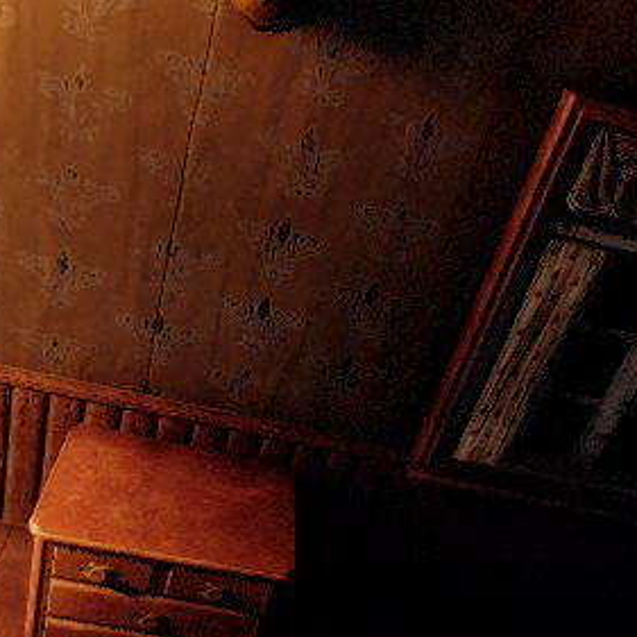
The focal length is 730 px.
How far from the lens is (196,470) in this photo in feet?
9.89

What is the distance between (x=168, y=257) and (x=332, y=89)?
2.84 feet

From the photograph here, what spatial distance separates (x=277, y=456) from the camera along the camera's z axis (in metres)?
3.20

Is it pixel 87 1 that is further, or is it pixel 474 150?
pixel 474 150

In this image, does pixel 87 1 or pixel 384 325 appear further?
pixel 384 325

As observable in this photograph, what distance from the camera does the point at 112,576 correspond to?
2611 millimetres

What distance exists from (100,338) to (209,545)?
0.96 metres

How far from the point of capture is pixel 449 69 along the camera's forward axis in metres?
2.57

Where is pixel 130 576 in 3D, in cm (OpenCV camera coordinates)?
(-71, 98, 263)

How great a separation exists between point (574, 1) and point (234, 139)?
3.97 feet

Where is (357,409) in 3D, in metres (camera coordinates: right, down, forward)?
(0.16, 0.41, 3.16)

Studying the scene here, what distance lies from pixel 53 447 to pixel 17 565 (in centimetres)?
57

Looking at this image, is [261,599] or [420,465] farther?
[420,465]

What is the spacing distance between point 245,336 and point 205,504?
0.70 metres

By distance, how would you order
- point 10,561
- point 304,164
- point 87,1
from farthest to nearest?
point 10,561 → point 304,164 → point 87,1

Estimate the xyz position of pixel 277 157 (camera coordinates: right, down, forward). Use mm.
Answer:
(-154, -568, 2673)

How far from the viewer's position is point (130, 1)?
2.43 m

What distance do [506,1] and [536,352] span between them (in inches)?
52.0

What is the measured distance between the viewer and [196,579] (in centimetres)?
265

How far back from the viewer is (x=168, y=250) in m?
2.80

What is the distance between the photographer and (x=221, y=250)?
2.82 metres

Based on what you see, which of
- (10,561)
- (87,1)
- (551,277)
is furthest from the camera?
(10,561)

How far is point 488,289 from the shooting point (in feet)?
9.37
